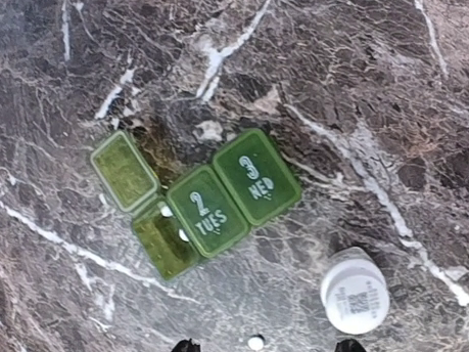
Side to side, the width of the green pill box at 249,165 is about 3 centimetres.
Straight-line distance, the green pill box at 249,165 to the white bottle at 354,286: 7 centimetres.
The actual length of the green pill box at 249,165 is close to 4 centimetres.
